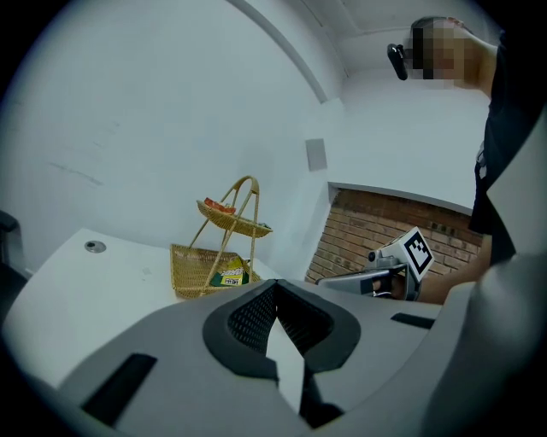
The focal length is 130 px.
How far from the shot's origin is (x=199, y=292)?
0.760 ft

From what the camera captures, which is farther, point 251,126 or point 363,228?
point 363,228

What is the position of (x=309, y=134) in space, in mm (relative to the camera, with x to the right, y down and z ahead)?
(256, -607, 821)

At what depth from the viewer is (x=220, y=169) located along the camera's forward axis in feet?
1.706

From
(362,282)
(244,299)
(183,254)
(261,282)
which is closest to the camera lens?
(244,299)

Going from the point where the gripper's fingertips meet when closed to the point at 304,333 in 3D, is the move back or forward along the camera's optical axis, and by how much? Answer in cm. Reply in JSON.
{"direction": "back", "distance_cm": 3.9}

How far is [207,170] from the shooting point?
18.99 inches

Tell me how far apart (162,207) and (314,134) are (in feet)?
3.217

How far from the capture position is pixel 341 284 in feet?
0.484

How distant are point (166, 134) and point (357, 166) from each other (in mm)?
1024

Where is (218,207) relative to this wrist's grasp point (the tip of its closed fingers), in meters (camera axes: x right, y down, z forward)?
(-0.137, -0.077, 0.173)

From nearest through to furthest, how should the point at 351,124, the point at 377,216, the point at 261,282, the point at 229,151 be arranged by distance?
the point at 261,282
the point at 229,151
the point at 377,216
the point at 351,124

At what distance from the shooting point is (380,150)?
2.125ft

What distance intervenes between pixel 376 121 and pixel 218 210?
4.002 ft

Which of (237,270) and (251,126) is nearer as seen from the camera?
(237,270)

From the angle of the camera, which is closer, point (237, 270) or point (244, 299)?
point (244, 299)

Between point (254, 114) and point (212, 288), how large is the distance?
0.741 metres

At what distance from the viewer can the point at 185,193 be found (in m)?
0.445

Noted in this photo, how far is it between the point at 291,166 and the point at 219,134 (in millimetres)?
474

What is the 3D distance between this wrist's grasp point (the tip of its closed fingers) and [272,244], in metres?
0.747

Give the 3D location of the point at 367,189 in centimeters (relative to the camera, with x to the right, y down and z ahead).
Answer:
(59.9, -18.8, 72.0)

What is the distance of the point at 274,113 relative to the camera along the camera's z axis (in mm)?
616

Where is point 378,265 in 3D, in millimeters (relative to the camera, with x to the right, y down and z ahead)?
(172, 80, 173)

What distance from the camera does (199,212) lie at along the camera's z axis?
50.2 cm

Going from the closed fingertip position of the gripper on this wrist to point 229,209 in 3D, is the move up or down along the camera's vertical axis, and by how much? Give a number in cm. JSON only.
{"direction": "up", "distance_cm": 7.3}

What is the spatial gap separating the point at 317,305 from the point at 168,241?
0.581m

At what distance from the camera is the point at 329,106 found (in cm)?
79.4
